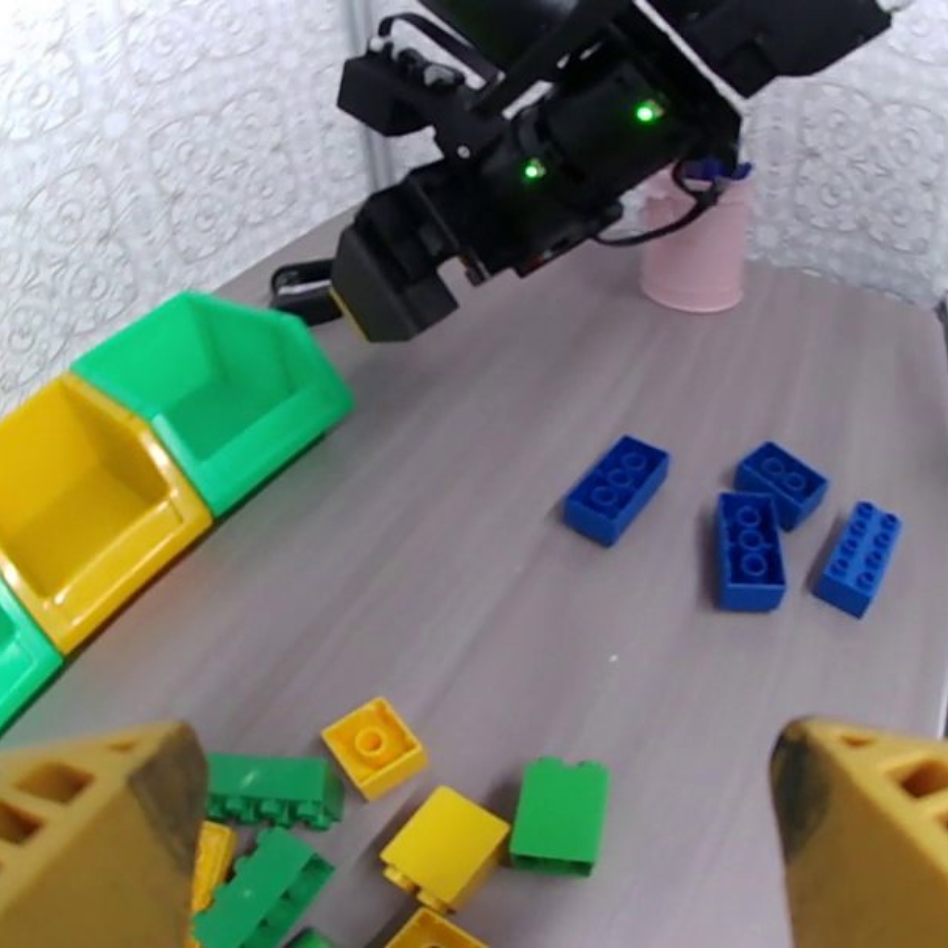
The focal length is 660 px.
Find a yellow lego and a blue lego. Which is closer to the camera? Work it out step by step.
Yellow lego: at (373, 746), depth ≈ 25.6 cm
Blue lego: at (607, 501), depth ≈ 34.9 cm
Compare the depths: 25.6 < 34.9
Closer to the camera: yellow lego
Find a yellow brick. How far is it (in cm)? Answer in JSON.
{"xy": [424, 930], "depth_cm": 18.8}
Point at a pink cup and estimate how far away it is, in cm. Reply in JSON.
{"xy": [693, 268], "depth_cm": 49.3}
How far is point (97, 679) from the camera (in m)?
0.296
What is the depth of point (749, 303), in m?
0.523
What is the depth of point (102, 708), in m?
0.282
